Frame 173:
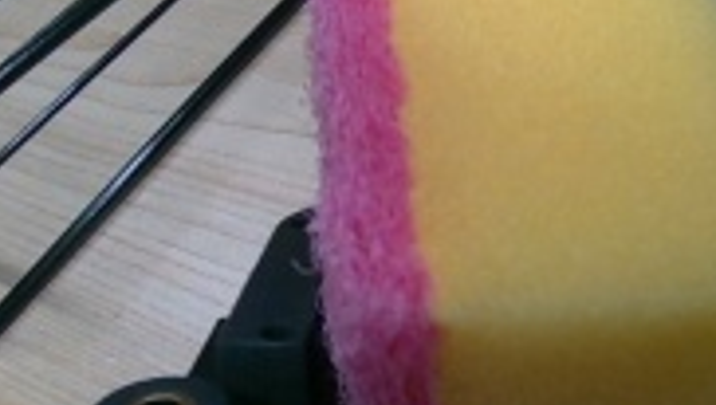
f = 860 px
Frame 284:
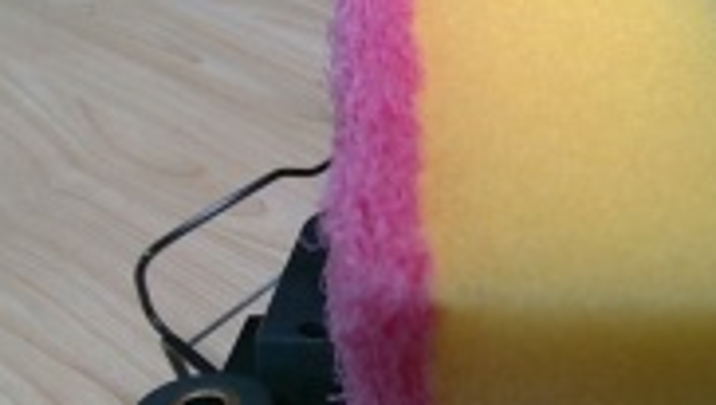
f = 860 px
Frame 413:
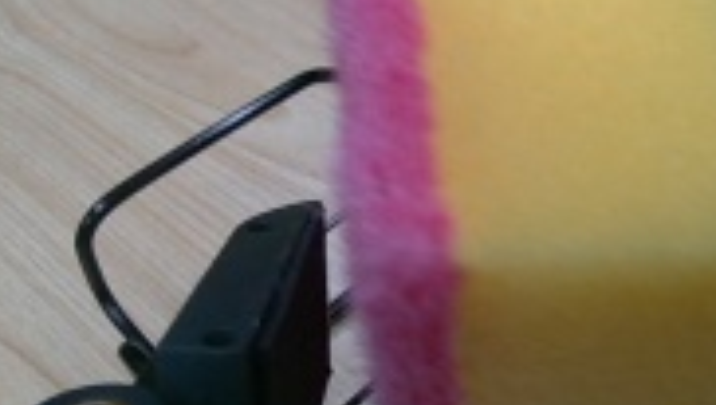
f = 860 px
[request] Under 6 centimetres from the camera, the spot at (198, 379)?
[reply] No
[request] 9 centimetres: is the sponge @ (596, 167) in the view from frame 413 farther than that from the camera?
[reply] No
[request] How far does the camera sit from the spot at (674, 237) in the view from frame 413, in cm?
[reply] About 4 centimetres
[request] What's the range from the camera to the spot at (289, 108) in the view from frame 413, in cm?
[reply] About 26 centimetres
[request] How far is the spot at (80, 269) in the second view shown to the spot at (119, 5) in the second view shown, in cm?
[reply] About 22 centimetres
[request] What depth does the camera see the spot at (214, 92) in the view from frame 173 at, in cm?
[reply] About 22 centimetres
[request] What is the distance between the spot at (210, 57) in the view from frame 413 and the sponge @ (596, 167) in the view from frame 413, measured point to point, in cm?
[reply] About 25 centimetres
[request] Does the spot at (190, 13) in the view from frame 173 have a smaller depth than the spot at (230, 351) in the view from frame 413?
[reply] No
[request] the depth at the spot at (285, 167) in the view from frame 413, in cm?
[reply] About 24 centimetres
